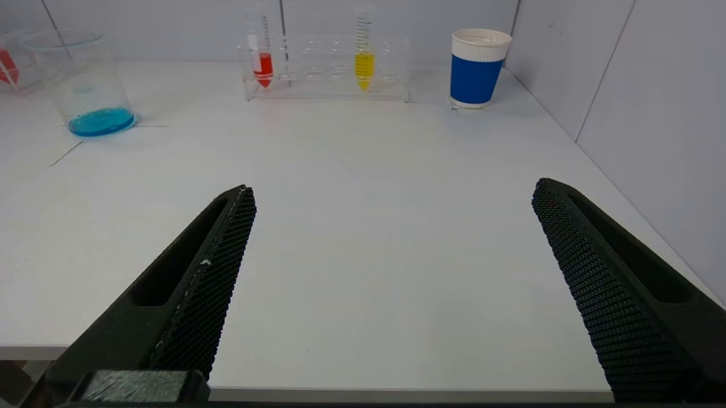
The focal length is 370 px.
Question: How much is the width of the blue-and-white paper cup at (480, 46)?
Answer: 0.063 metres

Question: Estimate the actual length of the blue-and-white paper cup at (480, 46).
Answer: 0.111 metres

Question: Checking: how far is the blue-and-white paper cup at (480, 46) from my camera right now?
Answer: 0.461 metres

